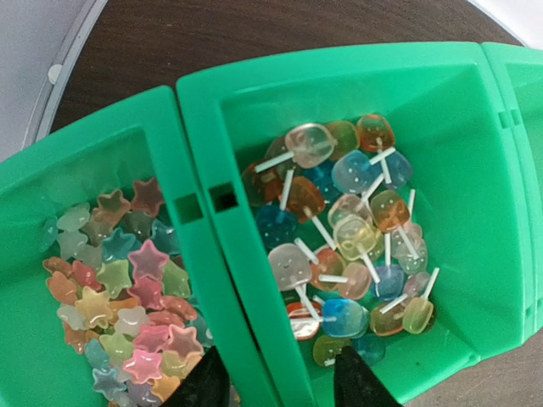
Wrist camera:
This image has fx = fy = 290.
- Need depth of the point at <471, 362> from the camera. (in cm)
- 12.7 cm
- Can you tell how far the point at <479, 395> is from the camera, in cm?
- 19.2 cm
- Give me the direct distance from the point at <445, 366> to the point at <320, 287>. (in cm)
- 9.1 cm
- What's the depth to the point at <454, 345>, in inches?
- 5.5 in
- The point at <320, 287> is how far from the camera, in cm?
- 14.0 cm
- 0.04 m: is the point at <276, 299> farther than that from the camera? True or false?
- True
